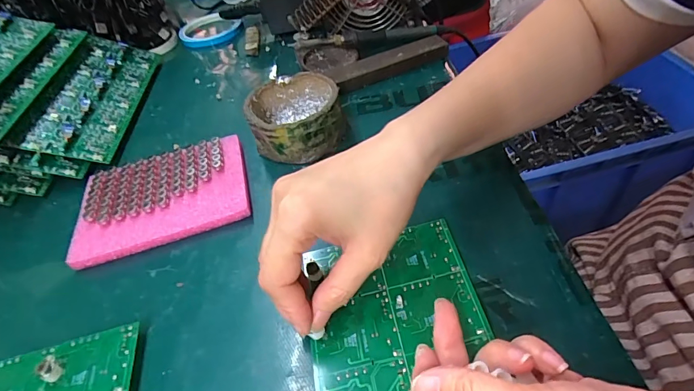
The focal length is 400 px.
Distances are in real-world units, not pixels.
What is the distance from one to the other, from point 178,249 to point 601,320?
310 millimetres

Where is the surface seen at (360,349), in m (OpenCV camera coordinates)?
(0.009, 0.094, 0.242)

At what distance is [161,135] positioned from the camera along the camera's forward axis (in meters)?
0.45

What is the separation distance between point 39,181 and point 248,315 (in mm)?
276

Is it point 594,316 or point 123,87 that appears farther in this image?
point 123,87

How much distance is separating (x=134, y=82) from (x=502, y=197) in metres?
0.45

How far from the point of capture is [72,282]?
0.33 m

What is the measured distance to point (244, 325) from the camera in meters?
0.27

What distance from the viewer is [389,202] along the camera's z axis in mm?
221

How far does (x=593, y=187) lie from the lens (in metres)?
0.82

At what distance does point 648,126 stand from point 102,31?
1.11m

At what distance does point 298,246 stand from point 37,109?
14.69 inches

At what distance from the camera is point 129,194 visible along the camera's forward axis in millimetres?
366

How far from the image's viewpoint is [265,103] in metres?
0.42

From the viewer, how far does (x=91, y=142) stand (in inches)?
16.71

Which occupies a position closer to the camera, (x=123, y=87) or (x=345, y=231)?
(x=345, y=231)

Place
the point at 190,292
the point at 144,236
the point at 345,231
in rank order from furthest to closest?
1. the point at 144,236
2. the point at 190,292
3. the point at 345,231

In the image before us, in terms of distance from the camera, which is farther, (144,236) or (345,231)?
(144,236)

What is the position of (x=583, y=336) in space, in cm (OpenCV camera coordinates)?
(14.2, 8.5, 22.9)

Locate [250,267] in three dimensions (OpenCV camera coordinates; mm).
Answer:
(-73, 55, 312)

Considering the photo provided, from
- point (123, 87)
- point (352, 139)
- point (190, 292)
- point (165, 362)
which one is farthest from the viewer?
point (123, 87)

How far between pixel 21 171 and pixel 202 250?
8.30 inches

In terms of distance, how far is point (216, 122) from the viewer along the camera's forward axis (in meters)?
0.46
